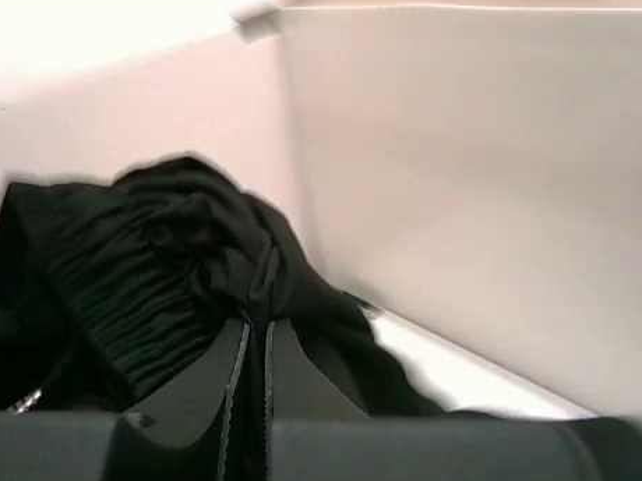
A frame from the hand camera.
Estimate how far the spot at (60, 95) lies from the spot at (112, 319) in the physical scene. roughly 62.1 cm
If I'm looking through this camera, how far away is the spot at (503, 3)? It's about 63.9 cm away.
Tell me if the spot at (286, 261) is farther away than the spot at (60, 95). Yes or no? no
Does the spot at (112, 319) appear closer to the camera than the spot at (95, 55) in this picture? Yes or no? yes
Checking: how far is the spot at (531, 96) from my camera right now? The camera is 64.3 cm from the spot at (531, 96).
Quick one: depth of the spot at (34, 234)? 14.8 cm, roughly.
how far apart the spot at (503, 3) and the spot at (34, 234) Somewhere around 62.8 cm.
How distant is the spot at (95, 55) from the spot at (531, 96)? approx 52.1 cm
